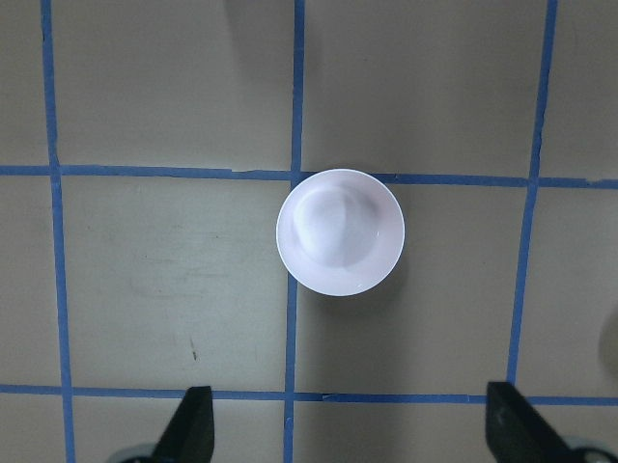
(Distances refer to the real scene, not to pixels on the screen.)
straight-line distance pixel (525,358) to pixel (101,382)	45.9 cm
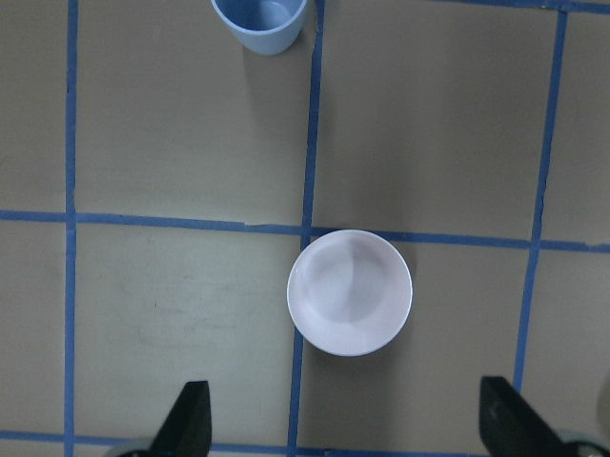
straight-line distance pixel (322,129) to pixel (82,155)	24.3 cm
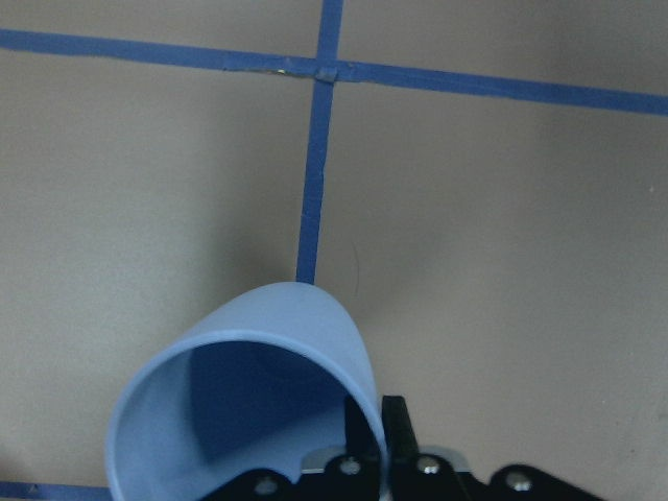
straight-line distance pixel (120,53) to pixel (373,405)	20.8 cm
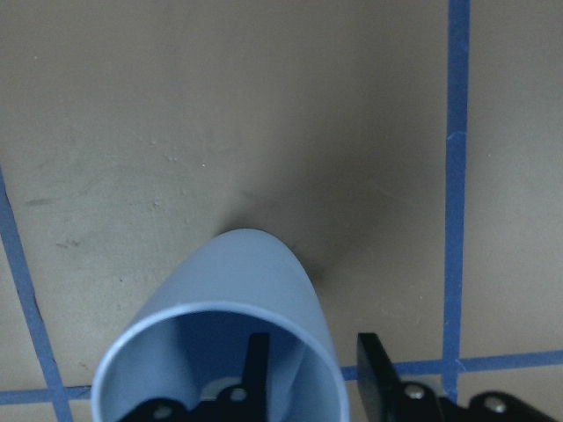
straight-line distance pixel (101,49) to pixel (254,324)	15.7 cm
